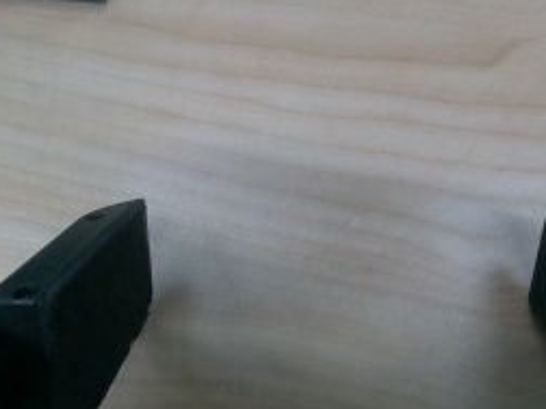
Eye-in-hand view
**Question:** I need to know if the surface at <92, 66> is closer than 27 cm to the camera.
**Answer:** Yes

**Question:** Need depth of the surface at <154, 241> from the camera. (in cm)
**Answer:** Close to 11 cm.

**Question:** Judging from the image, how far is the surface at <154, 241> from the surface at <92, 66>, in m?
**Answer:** About 0.06 m.

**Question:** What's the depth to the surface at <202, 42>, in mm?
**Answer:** Approximately 139 mm.

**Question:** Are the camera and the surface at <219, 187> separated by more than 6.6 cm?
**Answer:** Yes

